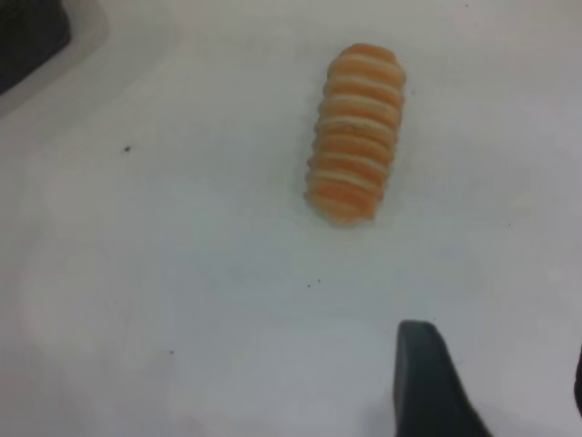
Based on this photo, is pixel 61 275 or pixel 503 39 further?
pixel 503 39

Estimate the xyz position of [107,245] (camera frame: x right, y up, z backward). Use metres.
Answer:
(-0.141, -0.018, -0.440)

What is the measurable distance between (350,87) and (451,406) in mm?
362

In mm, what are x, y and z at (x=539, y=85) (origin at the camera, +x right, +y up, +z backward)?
(209, 114, -460)

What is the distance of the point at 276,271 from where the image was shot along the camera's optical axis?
1.390 ft

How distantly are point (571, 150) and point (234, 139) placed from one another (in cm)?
26.9

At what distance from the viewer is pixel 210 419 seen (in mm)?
393

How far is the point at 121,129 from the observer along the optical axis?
473mm

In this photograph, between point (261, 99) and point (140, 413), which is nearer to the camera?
point (140, 413)

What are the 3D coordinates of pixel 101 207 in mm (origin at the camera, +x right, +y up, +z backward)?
(-150, 13, -451)

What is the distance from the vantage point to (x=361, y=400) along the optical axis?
39.0 cm

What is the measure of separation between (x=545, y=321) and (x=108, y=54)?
42.1cm

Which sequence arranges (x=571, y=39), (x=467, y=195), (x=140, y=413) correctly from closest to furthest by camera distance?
(x=140, y=413)
(x=467, y=195)
(x=571, y=39)

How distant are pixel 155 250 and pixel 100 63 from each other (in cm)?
18.5

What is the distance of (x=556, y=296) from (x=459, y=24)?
24.4 centimetres

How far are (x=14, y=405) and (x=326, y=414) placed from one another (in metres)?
0.23

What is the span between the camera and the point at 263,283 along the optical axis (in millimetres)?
421

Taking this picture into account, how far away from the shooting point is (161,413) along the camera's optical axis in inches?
15.59

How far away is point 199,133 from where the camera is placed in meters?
0.47

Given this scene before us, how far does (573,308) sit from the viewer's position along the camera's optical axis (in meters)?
0.40

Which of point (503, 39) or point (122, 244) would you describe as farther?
point (503, 39)

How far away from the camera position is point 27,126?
48.1cm

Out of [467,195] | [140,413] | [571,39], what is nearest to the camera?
[140,413]
